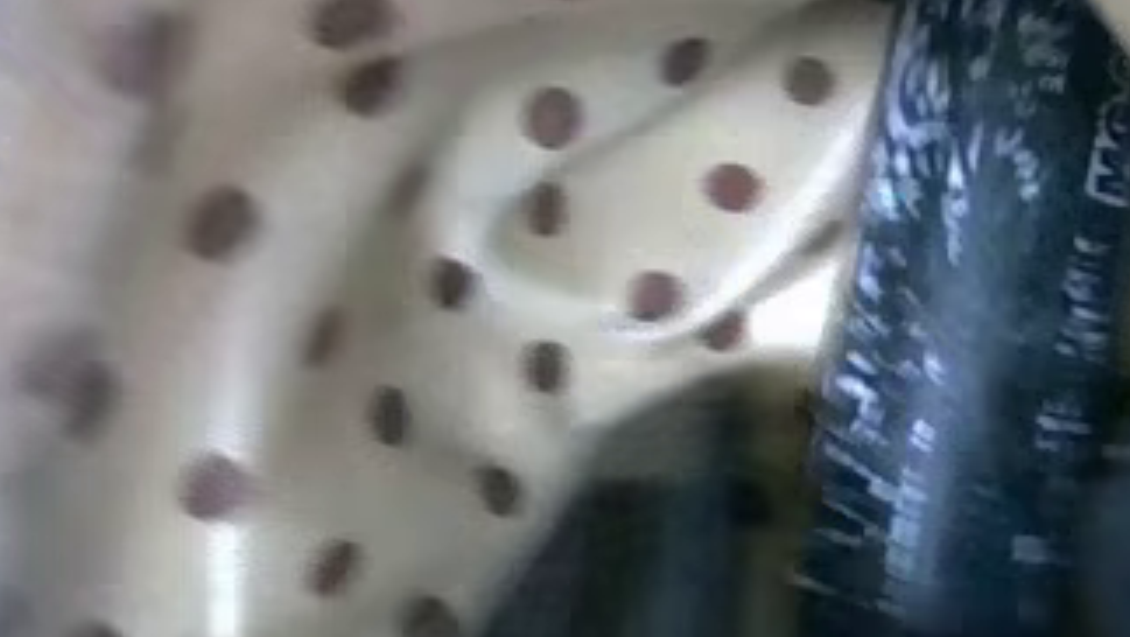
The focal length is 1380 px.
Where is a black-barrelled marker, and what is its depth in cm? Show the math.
Position in the image: (949, 376)
Endpoints: (811, 498), (1070, 556)
Size in the image = sqrt((1070 - 811)^2 + (556 - 498)^2) = 265 px
True size: about 1.7 cm
Depth = focal length * true size / size in the image = 1380 * 1.7 / 265 = 8.9 cm
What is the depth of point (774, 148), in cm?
9.8
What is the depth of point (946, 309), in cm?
8.4
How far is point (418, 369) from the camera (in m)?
0.092
